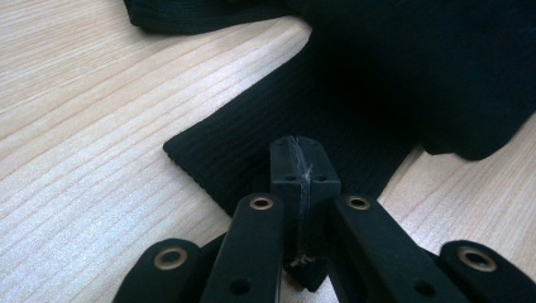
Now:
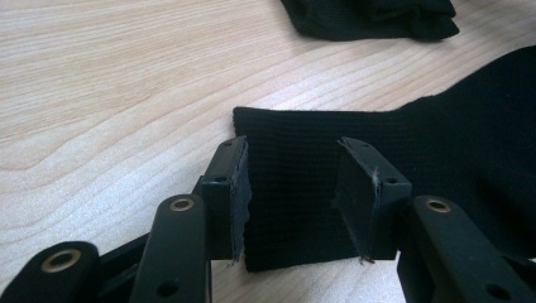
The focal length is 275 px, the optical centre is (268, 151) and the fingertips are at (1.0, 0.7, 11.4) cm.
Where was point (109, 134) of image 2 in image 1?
out of view
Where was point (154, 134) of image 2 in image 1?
out of view
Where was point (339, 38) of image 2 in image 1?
[196, 30]
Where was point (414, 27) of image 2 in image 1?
[289, 3]
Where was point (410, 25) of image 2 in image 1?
[284, 1]
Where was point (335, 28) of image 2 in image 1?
[189, 18]
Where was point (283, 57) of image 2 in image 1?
[119, 67]
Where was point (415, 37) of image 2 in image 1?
[296, 13]
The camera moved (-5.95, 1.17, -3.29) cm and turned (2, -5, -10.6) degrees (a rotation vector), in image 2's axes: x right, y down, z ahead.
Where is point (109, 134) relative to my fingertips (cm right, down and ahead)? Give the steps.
In image 1: out of view, so can't triangulate
Estimated depth ~ 12.7 cm
Right of the camera = (x - centre x) * depth / focal length = (109 - 268) * 12.7 / 275 = -7.3 cm
Down from the camera = (y - centre y) * depth / focal length = (134 - 151) * 12.7 / 275 = -0.8 cm
Offset = (right, down, depth) - fingertips = (-7.3, -0.8, 12.7) - (1.0, 0.7, 11.4) = (-8.3, -1.5, 1.3) cm
Between the fingers? no
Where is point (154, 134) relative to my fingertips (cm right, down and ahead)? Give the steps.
In image 1: out of view, so can't triangulate
Estimated depth ~ 13.1 cm
Right of the camera = (x - centre x) * depth / focal length = (154 - 268) * 13.1 / 275 = -5.4 cm
Down from the camera = (y - centre y) * depth / focal length = (134 - 151) * 13.1 / 275 = -0.8 cm
Offset = (right, down, depth) - fingertips = (-5.4, -0.8, 13.1) - (1.0, 0.7, 11.4) = (-6.4, -1.5, 1.7) cm
Between the fingers? no
